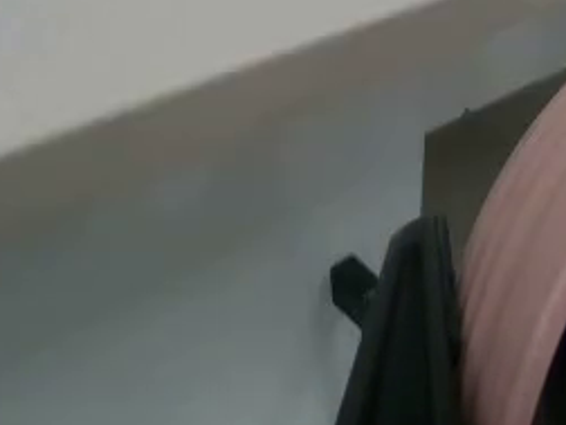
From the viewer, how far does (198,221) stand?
9.15 inches

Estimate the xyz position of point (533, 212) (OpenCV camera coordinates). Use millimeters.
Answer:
(32, 0, 92)

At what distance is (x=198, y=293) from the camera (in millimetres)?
247

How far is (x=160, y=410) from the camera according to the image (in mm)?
263

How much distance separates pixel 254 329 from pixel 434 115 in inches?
4.05

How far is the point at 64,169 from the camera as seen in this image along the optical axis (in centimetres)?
19.6

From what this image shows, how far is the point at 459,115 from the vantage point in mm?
286

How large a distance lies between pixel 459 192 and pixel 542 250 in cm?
22.3

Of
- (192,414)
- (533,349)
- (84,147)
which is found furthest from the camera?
(192,414)

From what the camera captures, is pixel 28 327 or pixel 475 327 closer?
pixel 475 327

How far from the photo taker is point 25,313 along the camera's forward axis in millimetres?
212

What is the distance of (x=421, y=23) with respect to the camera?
0.24 meters

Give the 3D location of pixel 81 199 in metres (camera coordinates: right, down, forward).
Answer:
(-0.050, -0.003, 0.203)

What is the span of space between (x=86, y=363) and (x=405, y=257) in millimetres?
148

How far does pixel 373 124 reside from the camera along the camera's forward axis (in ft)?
0.85

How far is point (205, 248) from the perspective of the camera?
0.24 m

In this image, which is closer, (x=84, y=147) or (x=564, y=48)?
(x=84, y=147)

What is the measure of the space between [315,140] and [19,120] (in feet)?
0.29

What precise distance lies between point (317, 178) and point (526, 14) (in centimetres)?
9.6

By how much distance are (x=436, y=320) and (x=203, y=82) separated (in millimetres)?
128

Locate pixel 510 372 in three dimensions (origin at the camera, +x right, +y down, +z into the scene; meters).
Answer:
(0.026, 0.018, 0.082)

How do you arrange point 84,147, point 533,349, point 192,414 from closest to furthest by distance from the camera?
1. point 533,349
2. point 84,147
3. point 192,414

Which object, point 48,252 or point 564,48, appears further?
point 564,48
